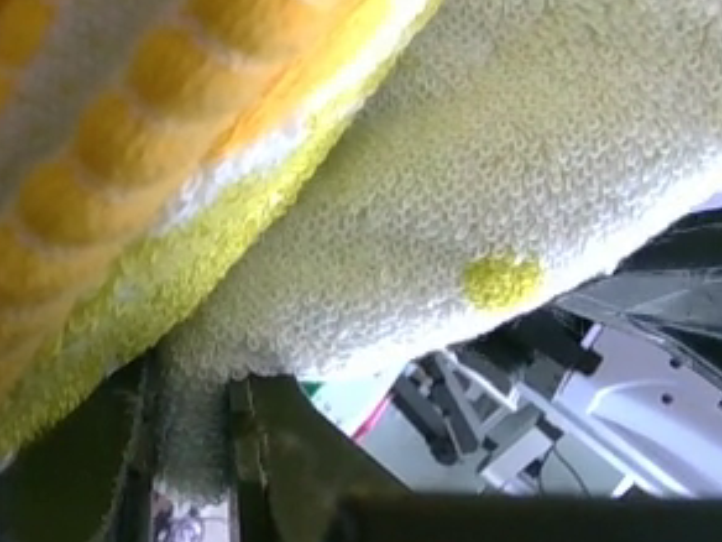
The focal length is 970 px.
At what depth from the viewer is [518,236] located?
0.110 metres

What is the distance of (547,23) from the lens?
0.341 ft

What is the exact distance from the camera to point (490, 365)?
1.700ft

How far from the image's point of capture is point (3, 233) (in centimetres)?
8.4

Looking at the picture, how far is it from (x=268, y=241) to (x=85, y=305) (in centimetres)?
2.6

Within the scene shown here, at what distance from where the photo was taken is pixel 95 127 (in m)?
0.082

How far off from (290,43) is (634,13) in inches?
1.60

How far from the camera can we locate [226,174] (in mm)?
92

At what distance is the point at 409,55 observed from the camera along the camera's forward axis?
10.8 centimetres

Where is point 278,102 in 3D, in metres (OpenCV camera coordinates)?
(-0.008, -0.016, 0.090)

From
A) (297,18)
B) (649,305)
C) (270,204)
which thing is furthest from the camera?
(649,305)

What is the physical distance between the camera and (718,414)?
499 millimetres

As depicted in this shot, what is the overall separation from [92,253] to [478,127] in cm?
4.5

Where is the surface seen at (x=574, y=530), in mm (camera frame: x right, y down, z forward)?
(7, 9, 35)

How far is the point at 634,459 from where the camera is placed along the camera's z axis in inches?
20.24

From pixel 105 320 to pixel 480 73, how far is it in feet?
0.157

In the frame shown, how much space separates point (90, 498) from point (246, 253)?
1.70 inches

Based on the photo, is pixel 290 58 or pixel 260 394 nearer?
pixel 290 58

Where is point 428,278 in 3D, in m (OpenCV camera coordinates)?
(0.007, 0.001, 0.114)

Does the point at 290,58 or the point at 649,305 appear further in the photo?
the point at 649,305

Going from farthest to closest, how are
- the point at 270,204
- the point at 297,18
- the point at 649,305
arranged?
the point at 649,305, the point at 270,204, the point at 297,18

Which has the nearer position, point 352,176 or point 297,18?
point 297,18
